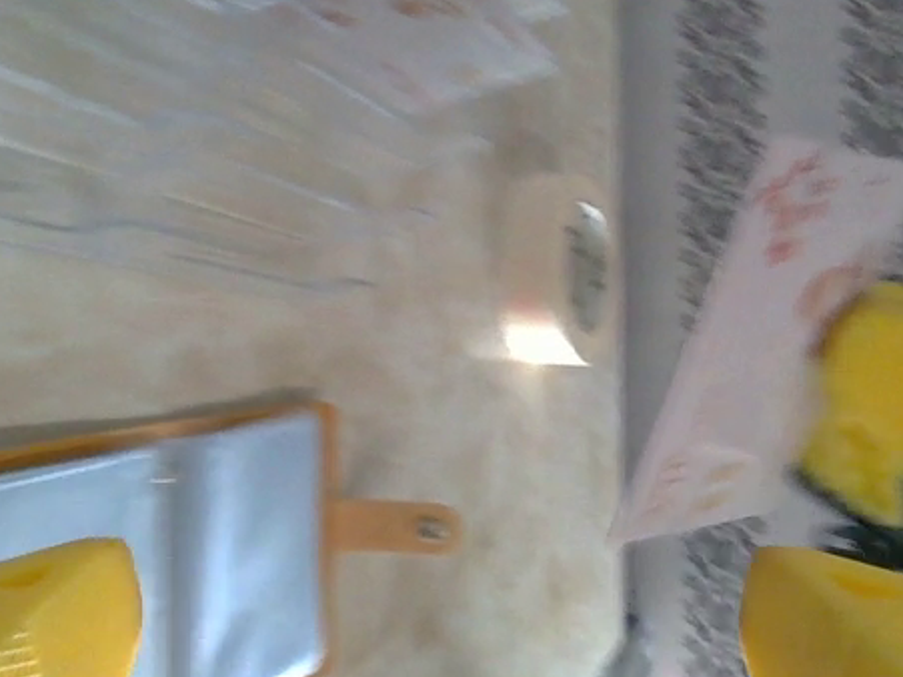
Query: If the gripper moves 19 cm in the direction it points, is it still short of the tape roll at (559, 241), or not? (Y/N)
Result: Y.
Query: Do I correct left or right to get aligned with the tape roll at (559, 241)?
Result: It's right for the tape roll at (559, 241).
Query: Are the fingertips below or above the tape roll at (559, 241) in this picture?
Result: In the picture, the fingertips are below the tape roll at (559, 241).
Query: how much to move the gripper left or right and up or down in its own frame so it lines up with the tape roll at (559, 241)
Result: Go 6.7 cm right and 9.2 cm down.
